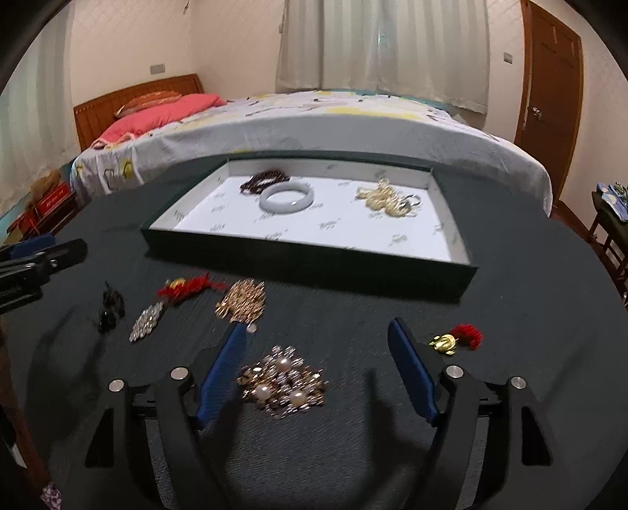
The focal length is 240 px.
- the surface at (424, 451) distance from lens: 9 cm
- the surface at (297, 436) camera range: 11 cm
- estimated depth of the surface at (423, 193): 31 cm
